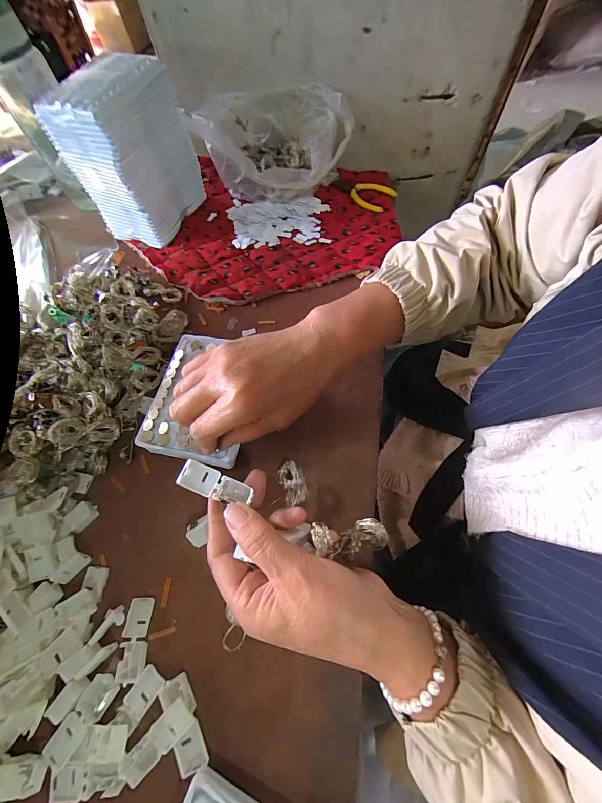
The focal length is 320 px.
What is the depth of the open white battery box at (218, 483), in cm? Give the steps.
Endpoints: (180, 471), (251, 502)
Physical size ≈ 5.7 cm
Apparent size = √((251 - 180)² + (502 - 471)²) = 77 px
Distance = focal length × physical size / apparent size = 320 × 5.7 / 77 = 23.7 cm
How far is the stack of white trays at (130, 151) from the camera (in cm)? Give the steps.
Endpoints: (65, 79), (173, 240)
Physical size ≈ 24.2 cm
Apparent size = √((173 - 65)² + (240 - 79)²) = 194 px
Distance = focal length × physical size / apparent size = 320 × 24.2 / 194 = 39.9 cm
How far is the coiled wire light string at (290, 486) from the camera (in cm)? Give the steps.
Endpoints: (284, 461), (300, 506)
Physical size ≈ 4.3 cm
Apparent size = √((300 - 284)² + (506 - 461)²) = 48 px
Distance = focal length × physical size / apparent size = 320 × 4.3 / 48 = 28.7 cm
